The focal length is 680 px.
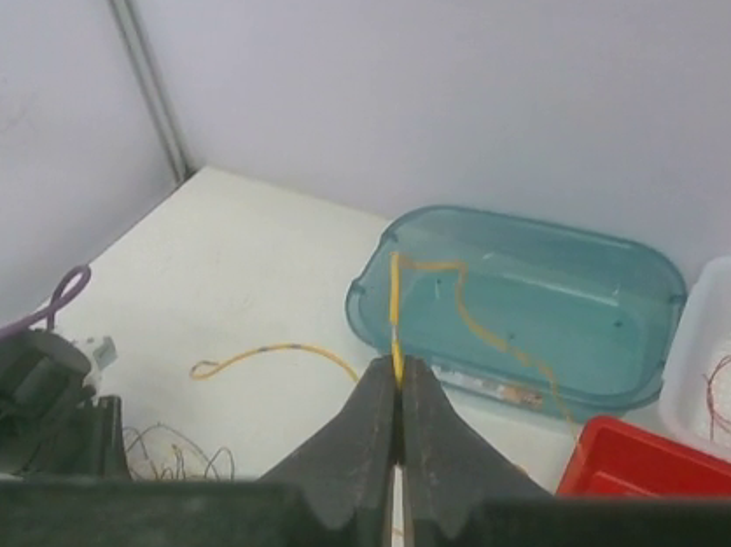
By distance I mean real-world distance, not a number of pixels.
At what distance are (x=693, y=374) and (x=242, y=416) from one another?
1.654ft

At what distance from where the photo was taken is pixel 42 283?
106.8cm

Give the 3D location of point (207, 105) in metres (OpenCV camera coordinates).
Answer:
(-0.243, -0.264, 1.088)

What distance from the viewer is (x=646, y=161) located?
0.753 meters

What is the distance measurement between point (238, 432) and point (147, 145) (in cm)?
58.3

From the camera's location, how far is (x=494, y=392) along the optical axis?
0.745 metres

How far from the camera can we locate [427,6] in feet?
2.522

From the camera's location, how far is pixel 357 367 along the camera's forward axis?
2.752ft

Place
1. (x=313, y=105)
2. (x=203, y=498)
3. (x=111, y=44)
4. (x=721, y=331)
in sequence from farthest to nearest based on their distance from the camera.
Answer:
(x=111, y=44)
(x=313, y=105)
(x=721, y=331)
(x=203, y=498)

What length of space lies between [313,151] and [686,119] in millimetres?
527

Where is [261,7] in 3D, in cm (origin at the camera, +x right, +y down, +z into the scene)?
(-13.2, -34.5, 89.8)

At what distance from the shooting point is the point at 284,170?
3.597 feet

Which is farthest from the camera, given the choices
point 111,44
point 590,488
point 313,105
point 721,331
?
point 111,44

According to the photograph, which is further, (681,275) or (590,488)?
(681,275)

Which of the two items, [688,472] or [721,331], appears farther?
[721,331]

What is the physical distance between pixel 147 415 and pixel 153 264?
27.7cm

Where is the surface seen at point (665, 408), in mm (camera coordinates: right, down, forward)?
(287, 127, 631)

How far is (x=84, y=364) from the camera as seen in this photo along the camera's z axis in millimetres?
576

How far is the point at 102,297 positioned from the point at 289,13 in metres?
0.465

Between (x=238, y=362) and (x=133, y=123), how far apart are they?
483 millimetres

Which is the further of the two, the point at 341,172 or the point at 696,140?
the point at 341,172

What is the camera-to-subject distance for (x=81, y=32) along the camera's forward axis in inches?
38.78

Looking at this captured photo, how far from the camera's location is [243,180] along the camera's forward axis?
1.148 metres
